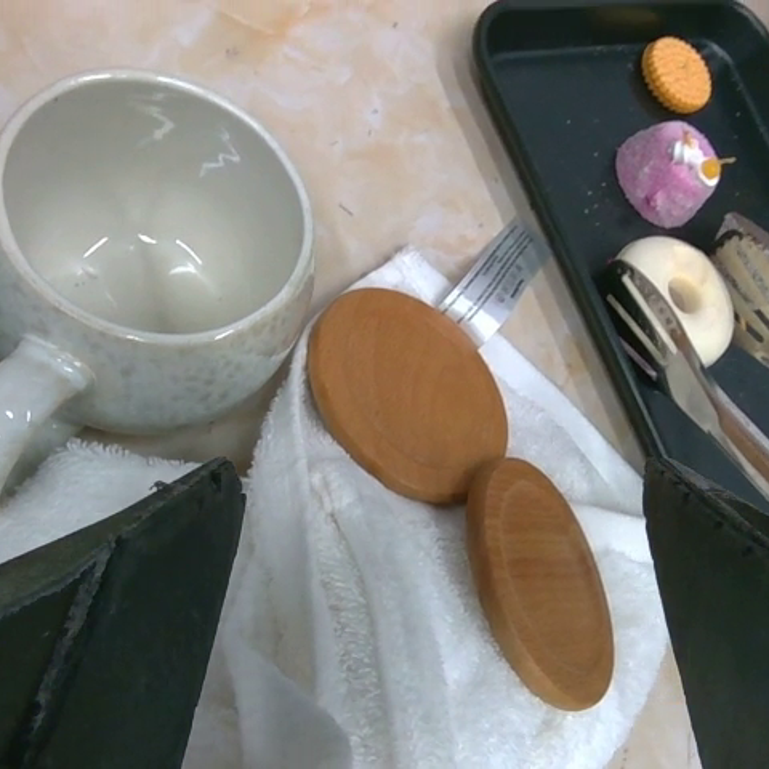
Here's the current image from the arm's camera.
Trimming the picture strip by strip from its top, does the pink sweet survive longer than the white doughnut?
no
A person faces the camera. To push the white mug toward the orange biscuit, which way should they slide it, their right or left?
left
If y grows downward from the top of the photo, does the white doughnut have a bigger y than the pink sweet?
yes
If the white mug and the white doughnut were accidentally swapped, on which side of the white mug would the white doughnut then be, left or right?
left
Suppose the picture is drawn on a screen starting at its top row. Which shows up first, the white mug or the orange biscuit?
the orange biscuit
